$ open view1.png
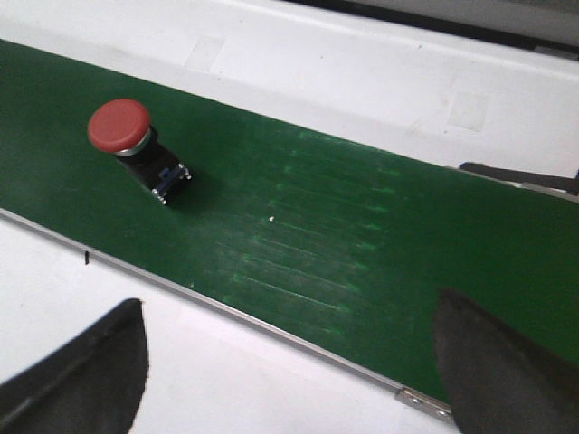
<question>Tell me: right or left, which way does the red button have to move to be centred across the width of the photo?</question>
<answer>right</answer>
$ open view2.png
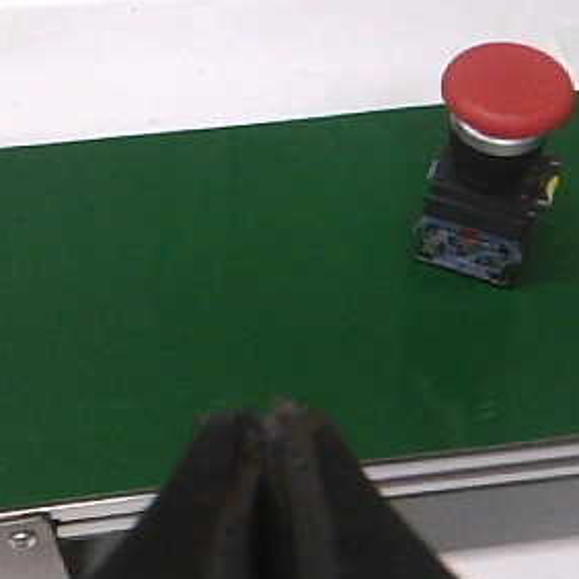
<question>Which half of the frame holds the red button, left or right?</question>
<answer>right</answer>
